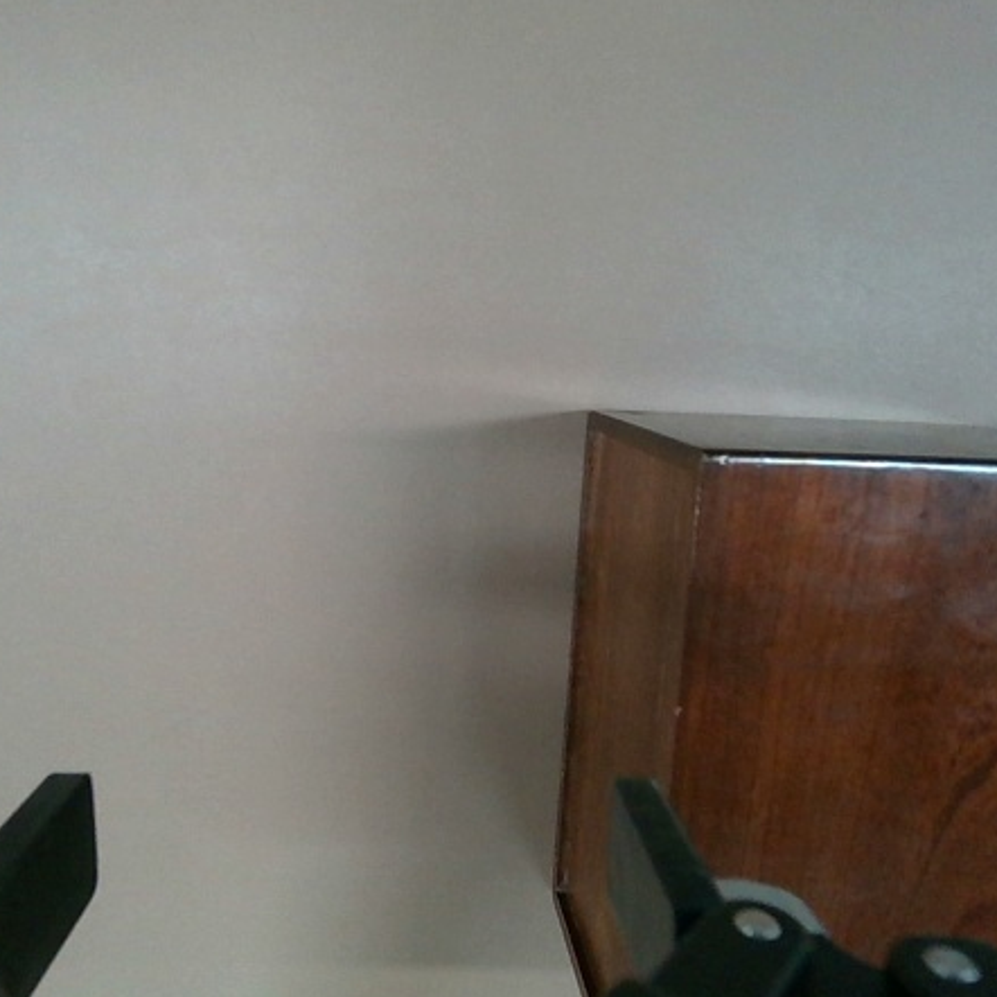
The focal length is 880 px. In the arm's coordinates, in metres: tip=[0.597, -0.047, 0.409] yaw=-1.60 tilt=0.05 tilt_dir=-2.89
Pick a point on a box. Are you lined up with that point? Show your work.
Box: at (871, 709)
Spot straight below the gripper: (383, 503)
Gap right in the image ≈ 0.216 m
Gap up in the image ≈ -0.065 m
Image right, in the arm's axes = (cos(yaw), sin(yaw)) = (cos(-1.60), sin(-1.60)) = (-0.029, -1.000)
Image up, in the arm's axes = (-sin(yaw), cos(yaw)) = (1.000, -0.029)
Move = gap right × image right + gap up × image up = 0.216 × (-0.029, -1.000) + (-0.065) × (1.000, -0.029) = (-0.071, -0.214) m
New position = tip + move = (0.597, -0.047) + (-0.071, -0.214) = (0.526, -0.261) m
Length of the move = √((-0.071)² + (-0.214)²) = 0.225 m
Lined up (within 0.02 m)? 0.225 ≥ 0.02, so no
